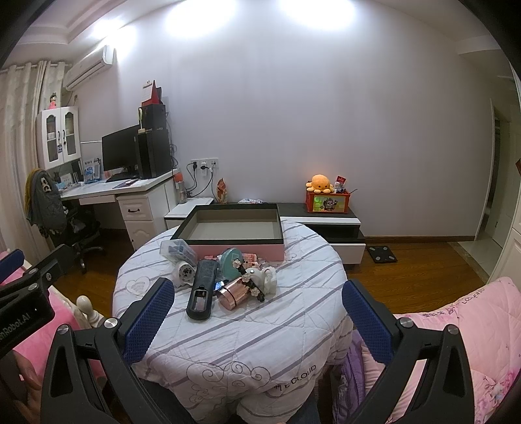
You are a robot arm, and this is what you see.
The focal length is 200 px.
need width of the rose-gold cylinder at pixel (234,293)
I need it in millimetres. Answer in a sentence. In reality, the rose-gold cylinder at pixel (234,293) is 57 millimetres wide.
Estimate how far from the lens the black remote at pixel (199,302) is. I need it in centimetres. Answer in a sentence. The depth of the black remote at pixel (199,302) is 34.1 centimetres.
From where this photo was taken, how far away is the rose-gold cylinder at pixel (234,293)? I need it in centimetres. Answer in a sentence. The range from the camera to the rose-gold cylinder at pixel (234,293) is 34.2 centimetres.
